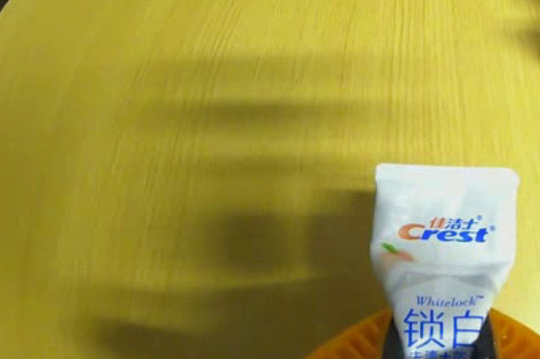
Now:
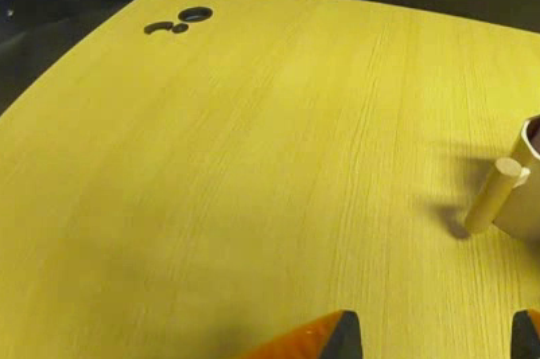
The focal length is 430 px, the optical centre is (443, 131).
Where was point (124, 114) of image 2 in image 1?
out of view
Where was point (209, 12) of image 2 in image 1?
out of view
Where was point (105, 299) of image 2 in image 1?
[109, 212]
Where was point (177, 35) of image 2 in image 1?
out of view
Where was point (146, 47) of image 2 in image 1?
out of view
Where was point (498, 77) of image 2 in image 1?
out of view
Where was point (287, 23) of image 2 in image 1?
out of view
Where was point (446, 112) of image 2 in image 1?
out of view
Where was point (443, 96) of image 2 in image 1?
out of view
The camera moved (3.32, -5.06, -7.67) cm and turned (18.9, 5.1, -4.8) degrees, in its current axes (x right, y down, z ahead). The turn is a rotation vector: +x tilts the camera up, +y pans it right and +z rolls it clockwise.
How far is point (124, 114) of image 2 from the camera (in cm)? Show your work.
Same point in image 1: out of view, so can't triangulate
Estimated depth ≈ 39.3 cm
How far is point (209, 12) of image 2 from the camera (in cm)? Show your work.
Same point in image 1: out of view, so can't triangulate
Estimated depth ≈ 58.2 cm
